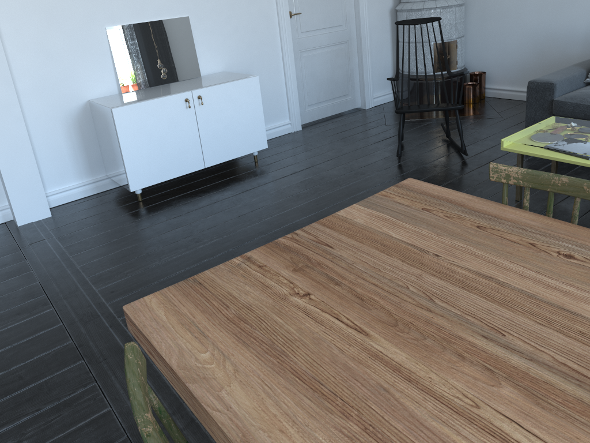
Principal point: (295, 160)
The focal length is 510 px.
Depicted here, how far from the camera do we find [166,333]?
3.52ft

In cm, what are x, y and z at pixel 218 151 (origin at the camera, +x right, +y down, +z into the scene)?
(-61, -8, 400)

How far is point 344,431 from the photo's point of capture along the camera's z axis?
0.79 metres

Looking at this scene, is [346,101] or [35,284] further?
[346,101]

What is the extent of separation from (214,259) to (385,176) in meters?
1.48

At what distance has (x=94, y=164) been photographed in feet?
13.1

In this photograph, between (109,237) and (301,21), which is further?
(301,21)

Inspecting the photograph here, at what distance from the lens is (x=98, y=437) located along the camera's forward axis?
1.74 m

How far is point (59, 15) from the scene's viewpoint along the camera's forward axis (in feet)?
11.9

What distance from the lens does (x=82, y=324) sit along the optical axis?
2.36m

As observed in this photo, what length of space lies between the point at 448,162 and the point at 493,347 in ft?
9.95

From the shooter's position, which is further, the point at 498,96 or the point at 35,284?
the point at 498,96

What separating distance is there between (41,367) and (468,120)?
159 inches

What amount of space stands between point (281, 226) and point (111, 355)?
127 cm

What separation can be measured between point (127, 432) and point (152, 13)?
3166mm

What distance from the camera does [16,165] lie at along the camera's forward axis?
3.48 m

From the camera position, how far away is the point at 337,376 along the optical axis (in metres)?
0.91

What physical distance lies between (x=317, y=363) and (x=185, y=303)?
1.24 feet

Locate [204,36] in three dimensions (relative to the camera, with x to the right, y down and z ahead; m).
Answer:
(-0.77, -1.06, 4.35)

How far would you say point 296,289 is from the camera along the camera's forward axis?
1.18 meters

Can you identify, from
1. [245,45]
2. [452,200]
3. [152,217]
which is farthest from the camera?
[245,45]

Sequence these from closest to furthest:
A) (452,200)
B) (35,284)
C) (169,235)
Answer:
(452,200) < (35,284) < (169,235)

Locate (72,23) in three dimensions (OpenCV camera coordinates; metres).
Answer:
(-1.62, -1.00, 3.70)
